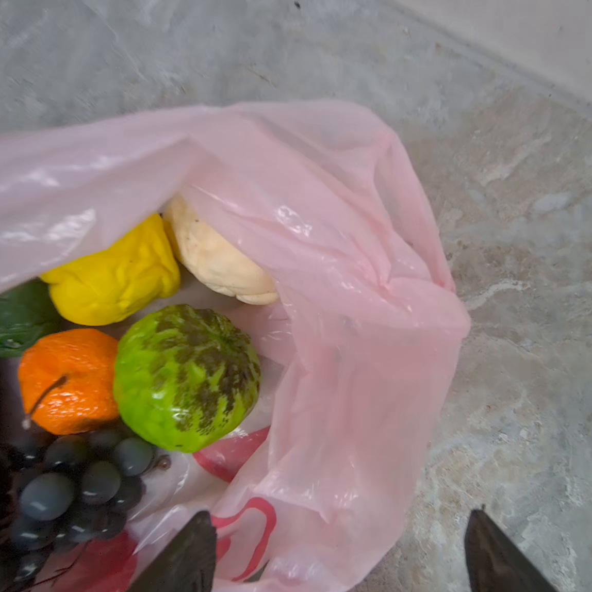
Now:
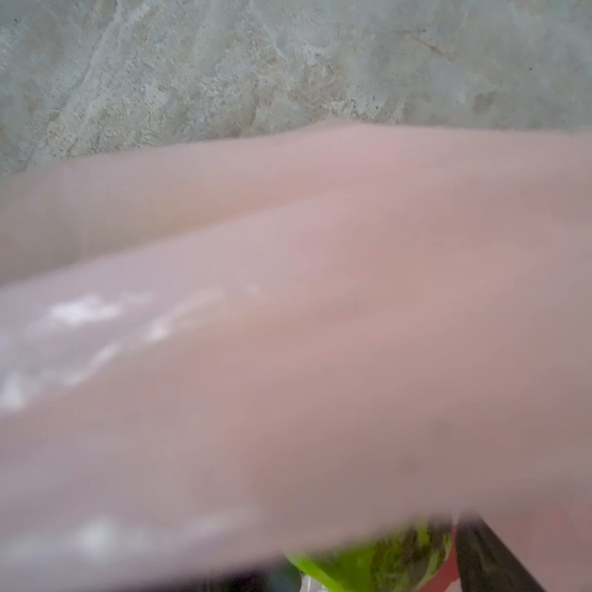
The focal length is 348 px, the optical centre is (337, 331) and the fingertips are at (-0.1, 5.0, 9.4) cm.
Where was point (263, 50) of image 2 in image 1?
[127, 74]
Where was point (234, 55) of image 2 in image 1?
[103, 76]
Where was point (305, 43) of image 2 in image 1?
[161, 69]
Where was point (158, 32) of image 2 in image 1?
[36, 56]
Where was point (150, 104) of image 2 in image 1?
[30, 113]
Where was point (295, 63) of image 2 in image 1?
[154, 84]
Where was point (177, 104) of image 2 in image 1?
[54, 113]
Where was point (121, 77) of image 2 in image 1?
[3, 90]
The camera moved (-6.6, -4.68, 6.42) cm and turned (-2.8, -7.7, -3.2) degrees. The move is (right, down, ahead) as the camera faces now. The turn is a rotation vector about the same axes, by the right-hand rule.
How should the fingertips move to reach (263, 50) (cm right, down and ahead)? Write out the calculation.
In image 1: (127, 74)
Lens distortion: small
Corrected for the turn = (127, 74) rotated by (2.8, 7.7, 3.2) degrees = (194, 55)
Shift in x = 194 - 263 = -69 px
Pixels from centre = 194 - 337 = -143 px
Depth = (focal length * move right - pixels from centre * move ahead) / shift = (348 * (-6.6) - (-143) * 6.42) / (-69) = (-2296.8 - (-918.06)) / (-69) = -1378.74 / (-69) = 20.0 cm
Right of the camera ~ -4.2 cm
Down from the camera ~ -15.2 cm
From the fingertips = (right, down, depth) - fingertips = (-4.2, -15.2, 20.0) - (-0.1, 5.0, 9.4) = (-4.1, -20.2, 10.6) cm
Between the fingers? no
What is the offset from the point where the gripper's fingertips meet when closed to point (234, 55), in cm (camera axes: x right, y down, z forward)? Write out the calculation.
In image 1: (103, 76)
Lens distortion: small
Corrected for the turn = (103, 76) rotated by (2.8, 7.7, 3.2) degrees = (173, 58)
Shift in x = 173 - 234 = -61 px
Pixels from centre = 173 - 337 = -164 px
Depth = (focal length * move right - pixels from centre * move ahead) / shift = (348 * (-6.6) - (-164) * 6.42) / (-61) = (-2296.8 - (-1052.88)) / (-61) = -1243.92 / (-61) = 20.4 cm
Right of the camera ~ -6.0 cm
Down from the camera ~ -15.2 cm
From the fingertips = (right, down, depth) - fingertips = (-6.0, -15.2, 20.4) - (-0.1, 5.0, 9.4) = (-5.9, -20.2, 11.0) cm
Between the fingers? no
